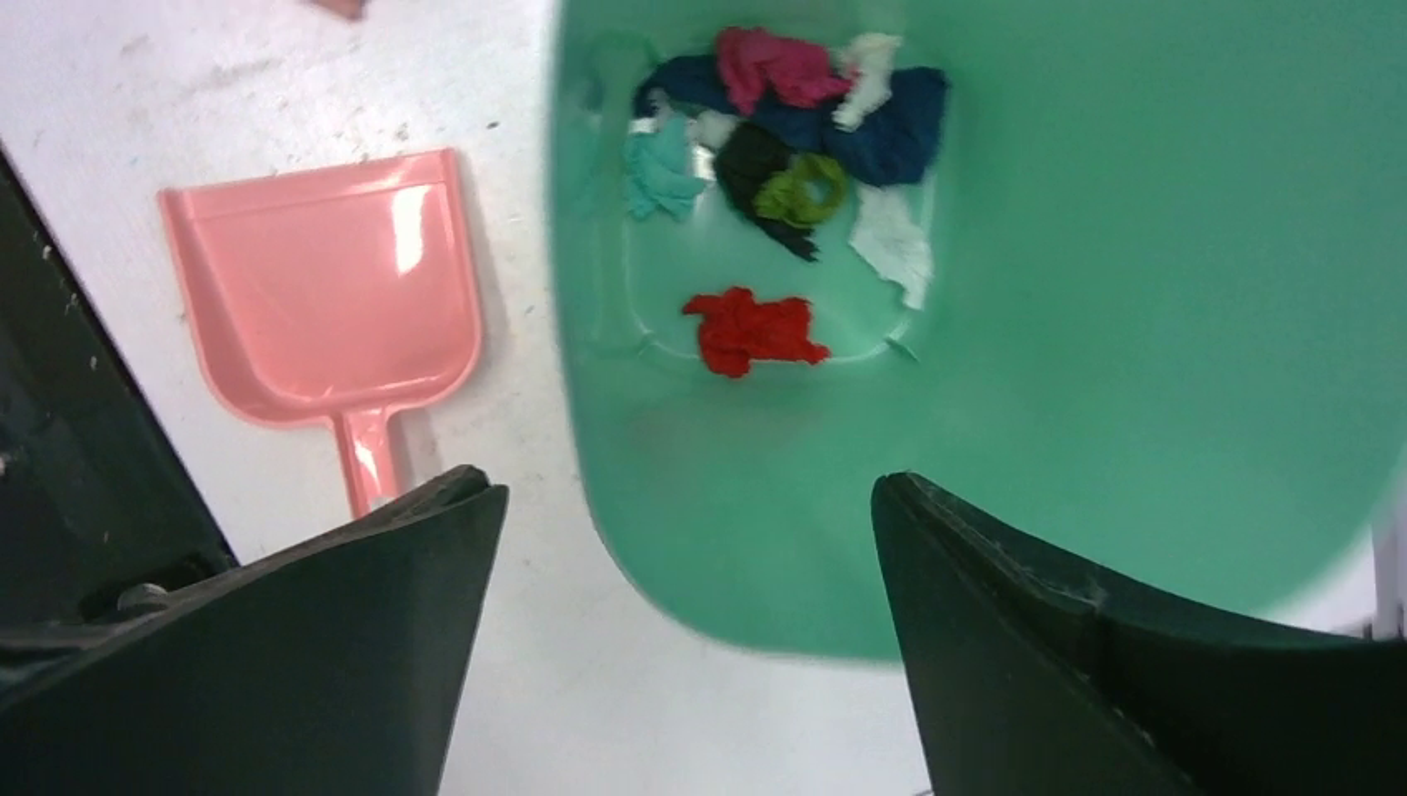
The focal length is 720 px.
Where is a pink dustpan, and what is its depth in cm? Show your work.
Position in the image: (324, 269)
Edges: (201, 361), (480, 319)
Apparent span = √((480 - 201)² + (361 - 319)²) = 282 px
True span ≈ 13.9 cm
Depth = focal length · true span / apparent span = 720 · 13.9 / 282 = 35.5 cm
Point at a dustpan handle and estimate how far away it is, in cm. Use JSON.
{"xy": [364, 427], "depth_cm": 37.1}
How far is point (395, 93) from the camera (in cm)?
36.1
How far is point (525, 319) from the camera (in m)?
0.396
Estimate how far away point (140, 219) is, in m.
0.361
